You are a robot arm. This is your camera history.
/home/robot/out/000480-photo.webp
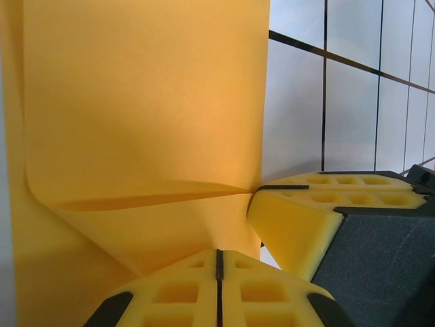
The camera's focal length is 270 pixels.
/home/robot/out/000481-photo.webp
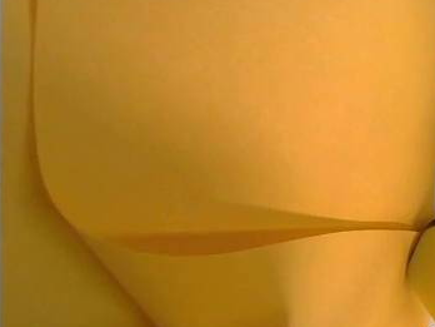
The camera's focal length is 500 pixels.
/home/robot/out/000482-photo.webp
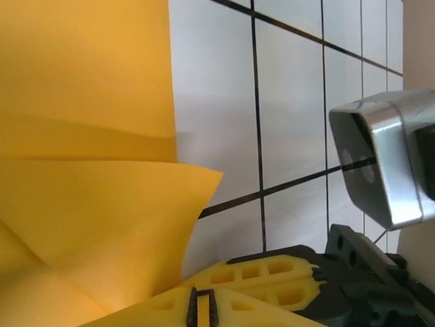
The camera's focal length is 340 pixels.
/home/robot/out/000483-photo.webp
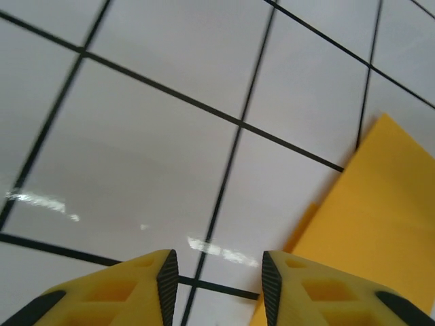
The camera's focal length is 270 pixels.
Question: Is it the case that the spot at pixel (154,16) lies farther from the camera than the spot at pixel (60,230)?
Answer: yes

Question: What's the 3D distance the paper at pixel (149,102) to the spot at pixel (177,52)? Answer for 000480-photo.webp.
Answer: About 2.1 centimeters.

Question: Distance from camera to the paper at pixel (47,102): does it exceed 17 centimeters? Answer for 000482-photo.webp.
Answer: no

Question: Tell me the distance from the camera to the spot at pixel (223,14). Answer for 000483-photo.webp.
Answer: 18.1 centimeters from the camera.

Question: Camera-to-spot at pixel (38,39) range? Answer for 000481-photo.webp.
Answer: Somewhere near 6.9 centimeters.

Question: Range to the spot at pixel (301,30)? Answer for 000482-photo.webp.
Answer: It's about 23.7 centimeters away.

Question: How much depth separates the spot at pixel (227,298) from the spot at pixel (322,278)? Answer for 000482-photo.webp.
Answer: I'd say 4.2 centimeters.

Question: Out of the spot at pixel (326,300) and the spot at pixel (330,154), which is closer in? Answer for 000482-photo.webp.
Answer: The spot at pixel (326,300).

